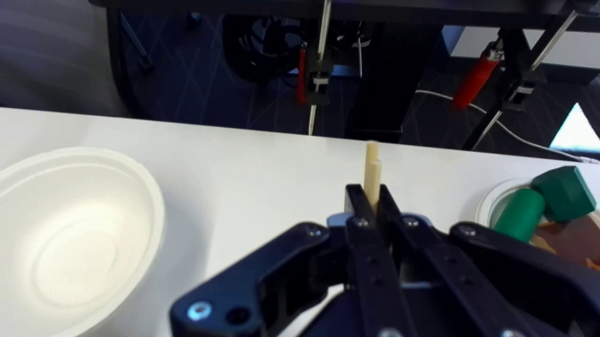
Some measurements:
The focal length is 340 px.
Estimate how far the surface at (250, 121) lies from the surface at (46, 134) in the physical scene. I need it in centimeters. Leave out the unit.
105.0
What distance separates the surface at (46, 134) from the camera in centimeters? Leave out the unit.
35.8
Estimate the distance from the camera to the surface at (305, 77). I need it in centimeters. Leave out the unit.
32.9
From where this photo was taken, how far away is the surface at (76, 131) in centimeters? Leave out the unit.
36.2
The surface at (265, 191) or the surface at (198, 35): which one is nearer the camera?
surface at (265, 191)
How far does the camera sit from the surface at (250, 121) in centimeters? Leave out the unit.
139.5
